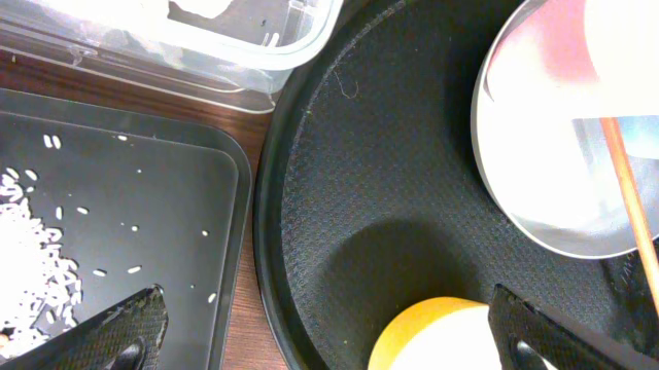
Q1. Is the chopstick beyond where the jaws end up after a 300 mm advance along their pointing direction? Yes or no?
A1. no

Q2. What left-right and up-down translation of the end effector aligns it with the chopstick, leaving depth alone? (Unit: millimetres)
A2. right: 180; up: 7

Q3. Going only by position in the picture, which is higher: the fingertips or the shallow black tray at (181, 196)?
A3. the shallow black tray at (181, 196)

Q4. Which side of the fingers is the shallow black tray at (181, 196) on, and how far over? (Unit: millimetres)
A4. left: 85

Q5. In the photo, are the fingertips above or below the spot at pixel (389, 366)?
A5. above

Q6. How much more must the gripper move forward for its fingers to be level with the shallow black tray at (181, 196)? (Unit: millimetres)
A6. 99

